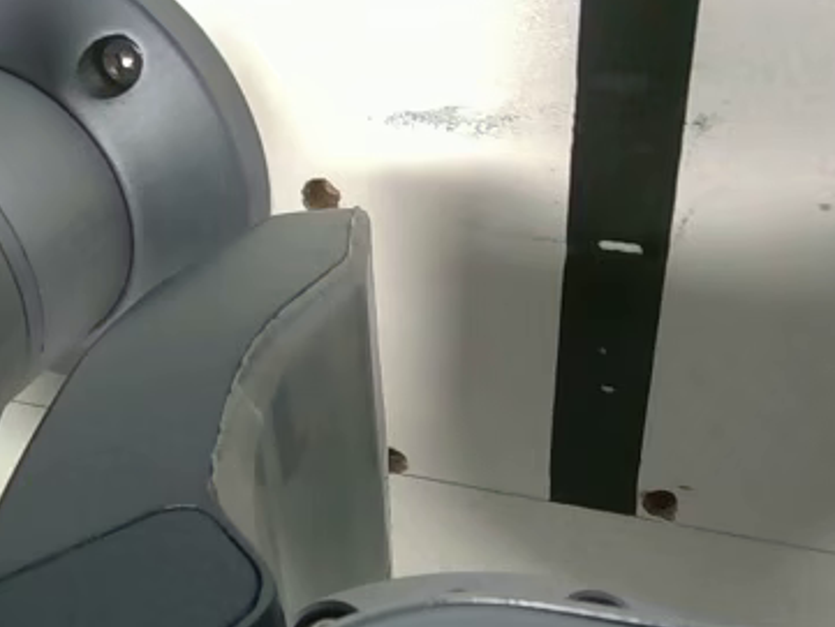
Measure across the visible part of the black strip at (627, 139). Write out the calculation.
Real size ≈ 2.0 cm
Opposite edges: (572, 133), (680, 146)
Size in pixels = √((680 − 572)² + (146 − 133)²) = 109 px
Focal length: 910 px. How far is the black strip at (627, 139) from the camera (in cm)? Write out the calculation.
Distance from the camera = focal length × real size / size in pixels = 910 × 2.0 / 109 = 16.7 cm
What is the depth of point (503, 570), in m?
0.230
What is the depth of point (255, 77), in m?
0.185
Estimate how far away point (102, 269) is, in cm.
17.6
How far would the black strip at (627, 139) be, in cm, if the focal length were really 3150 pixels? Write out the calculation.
Distance from the camera = focal length × real size / size in pixels = 3150 × 2.0 / 109 = 57.8 cm
